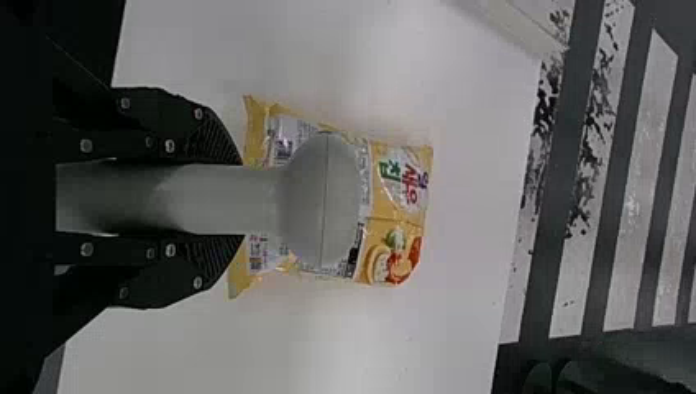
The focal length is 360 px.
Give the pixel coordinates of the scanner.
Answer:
(324, 202)

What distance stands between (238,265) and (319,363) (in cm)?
18.4

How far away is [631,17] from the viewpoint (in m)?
2.402

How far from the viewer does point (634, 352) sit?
2.905m

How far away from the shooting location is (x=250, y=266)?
31.6 cm

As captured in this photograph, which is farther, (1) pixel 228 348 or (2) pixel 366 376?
(2) pixel 366 376

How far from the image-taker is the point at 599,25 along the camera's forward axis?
219.6 cm

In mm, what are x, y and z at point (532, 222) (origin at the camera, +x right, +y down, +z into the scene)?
(991, 149, 1965)

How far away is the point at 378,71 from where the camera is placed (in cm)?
43.8

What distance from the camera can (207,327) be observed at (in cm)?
35.2

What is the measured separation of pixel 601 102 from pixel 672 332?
102.62 inches

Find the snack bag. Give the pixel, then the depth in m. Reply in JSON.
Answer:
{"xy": [394, 214], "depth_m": 0.362}

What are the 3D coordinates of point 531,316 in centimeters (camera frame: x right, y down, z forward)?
(101.8, 69.3, 203.3)

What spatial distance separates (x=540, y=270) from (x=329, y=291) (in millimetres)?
1996

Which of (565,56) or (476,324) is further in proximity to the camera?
(565,56)

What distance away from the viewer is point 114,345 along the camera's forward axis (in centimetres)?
31.0

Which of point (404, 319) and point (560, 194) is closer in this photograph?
point (404, 319)

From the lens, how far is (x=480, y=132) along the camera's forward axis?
1.792 ft

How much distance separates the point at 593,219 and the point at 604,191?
0.739 ft
